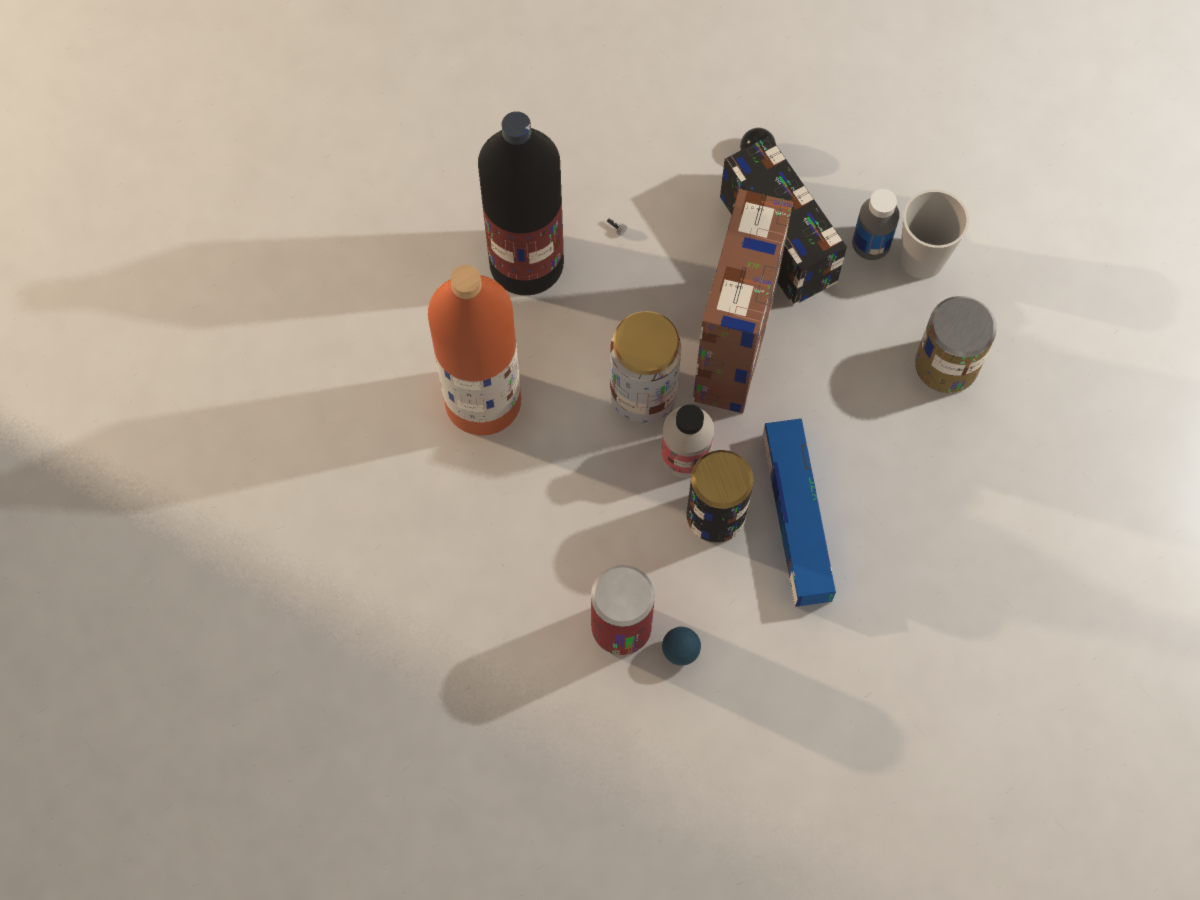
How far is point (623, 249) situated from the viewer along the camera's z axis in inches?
88.76

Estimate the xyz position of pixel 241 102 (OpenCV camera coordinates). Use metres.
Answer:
(-0.437, -0.423, 2.327)

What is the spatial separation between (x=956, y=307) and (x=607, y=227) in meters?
0.429

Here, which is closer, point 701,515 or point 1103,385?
point 701,515

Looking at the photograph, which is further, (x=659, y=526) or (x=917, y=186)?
(x=917, y=186)

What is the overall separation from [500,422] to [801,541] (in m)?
0.362

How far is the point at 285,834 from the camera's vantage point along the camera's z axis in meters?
2.005

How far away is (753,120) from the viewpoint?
2.318 m

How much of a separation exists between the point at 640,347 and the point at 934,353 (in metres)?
0.334

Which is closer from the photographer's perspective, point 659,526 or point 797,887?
point 797,887

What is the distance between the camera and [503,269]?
218.5 cm

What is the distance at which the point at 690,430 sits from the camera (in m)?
2.050

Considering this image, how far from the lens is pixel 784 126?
2.315 metres

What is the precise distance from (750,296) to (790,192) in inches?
9.25

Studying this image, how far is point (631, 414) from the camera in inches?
84.73

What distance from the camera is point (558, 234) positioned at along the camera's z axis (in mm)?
2144

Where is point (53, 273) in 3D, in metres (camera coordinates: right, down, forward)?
(-0.642, -0.207, 2.242)
